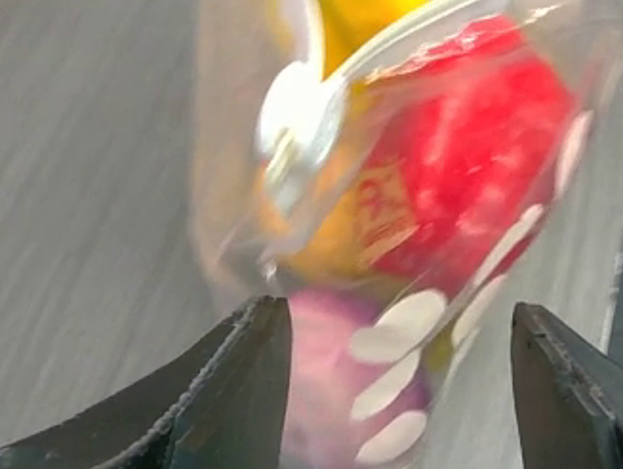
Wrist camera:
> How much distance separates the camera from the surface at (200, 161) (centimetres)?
41.8 centimetres
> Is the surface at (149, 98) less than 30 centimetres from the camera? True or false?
false
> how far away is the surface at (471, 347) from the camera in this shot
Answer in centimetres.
36.5 centimetres
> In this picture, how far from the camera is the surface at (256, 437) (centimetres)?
11.6 centimetres
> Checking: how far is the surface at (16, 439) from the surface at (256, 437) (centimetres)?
29.4 centimetres
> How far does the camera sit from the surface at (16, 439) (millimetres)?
372 millimetres
